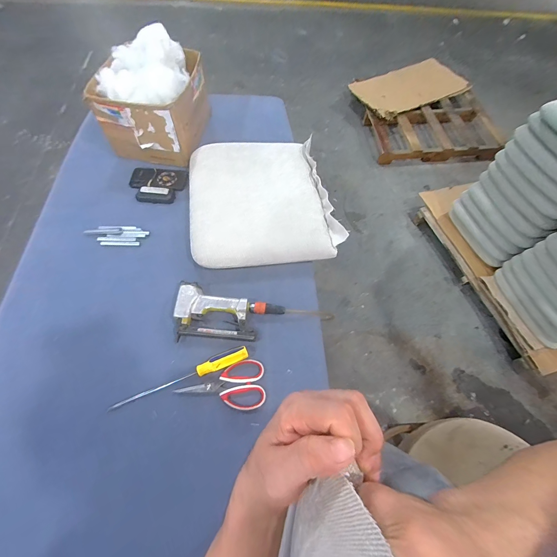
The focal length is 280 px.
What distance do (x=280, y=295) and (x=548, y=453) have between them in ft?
1.747

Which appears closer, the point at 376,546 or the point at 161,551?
the point at 376,546

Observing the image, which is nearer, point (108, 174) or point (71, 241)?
point (71, 241)

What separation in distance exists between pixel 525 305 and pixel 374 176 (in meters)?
1.130

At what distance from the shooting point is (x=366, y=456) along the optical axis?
0.710ft

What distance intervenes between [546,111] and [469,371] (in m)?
1.123

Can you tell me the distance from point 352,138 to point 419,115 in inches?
27.33

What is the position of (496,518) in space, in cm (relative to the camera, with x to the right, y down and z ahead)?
(16.0, 17.6, 20.4)

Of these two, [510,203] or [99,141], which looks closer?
[99,141]

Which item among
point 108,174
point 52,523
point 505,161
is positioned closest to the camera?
point 52,523

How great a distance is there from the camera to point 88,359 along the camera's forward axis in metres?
0.597

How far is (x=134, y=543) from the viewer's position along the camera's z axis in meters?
0.474

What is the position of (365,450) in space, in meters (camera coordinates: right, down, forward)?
(0.068, 0.134, 0.216)

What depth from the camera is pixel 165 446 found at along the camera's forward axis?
0.549 metres

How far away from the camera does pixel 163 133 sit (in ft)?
2.607

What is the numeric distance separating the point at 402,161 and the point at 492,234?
816 mm

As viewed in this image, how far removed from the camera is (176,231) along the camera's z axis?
0.777m

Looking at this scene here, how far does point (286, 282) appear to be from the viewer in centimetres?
72.1

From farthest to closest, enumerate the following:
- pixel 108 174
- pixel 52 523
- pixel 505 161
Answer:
1. pixel 505 161
2. pixel 108 174
3. pixel 52 523

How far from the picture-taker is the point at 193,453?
1.810 feet

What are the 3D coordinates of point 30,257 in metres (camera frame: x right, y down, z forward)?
(-0.634, -0.054, 0.711)

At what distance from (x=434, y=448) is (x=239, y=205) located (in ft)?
2.543

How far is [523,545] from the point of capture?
0.637 ft
